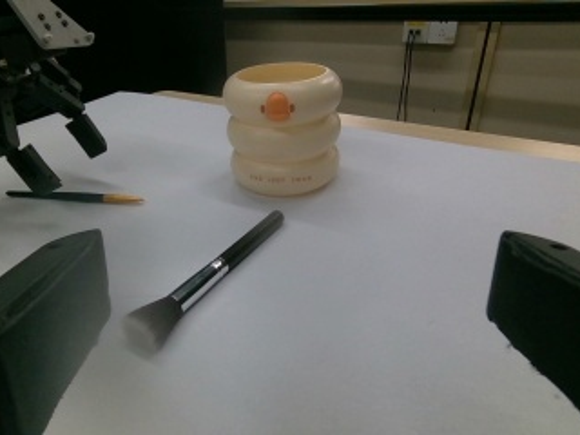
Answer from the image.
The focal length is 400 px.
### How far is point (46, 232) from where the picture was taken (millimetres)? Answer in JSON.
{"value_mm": 316}

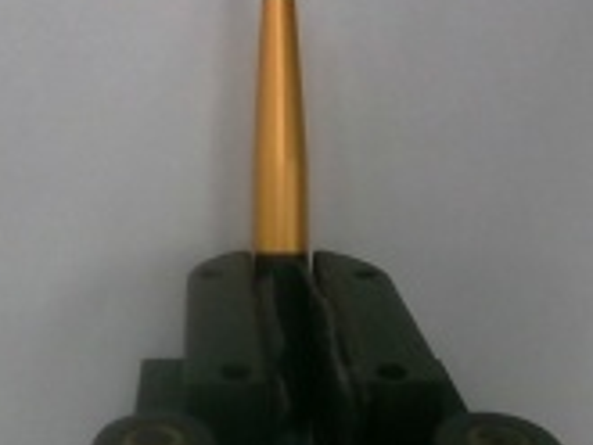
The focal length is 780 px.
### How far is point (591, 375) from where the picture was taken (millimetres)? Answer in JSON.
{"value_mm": 123}

